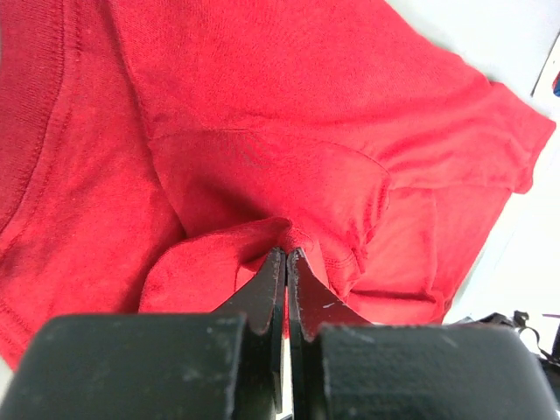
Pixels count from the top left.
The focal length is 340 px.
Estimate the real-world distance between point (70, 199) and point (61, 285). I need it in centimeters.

4.5

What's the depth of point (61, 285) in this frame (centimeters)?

16.7

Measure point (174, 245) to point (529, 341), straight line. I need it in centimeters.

62.6

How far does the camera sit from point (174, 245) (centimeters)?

19.8

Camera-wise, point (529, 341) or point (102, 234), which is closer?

point (102, 234)

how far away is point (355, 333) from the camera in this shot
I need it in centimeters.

3.3

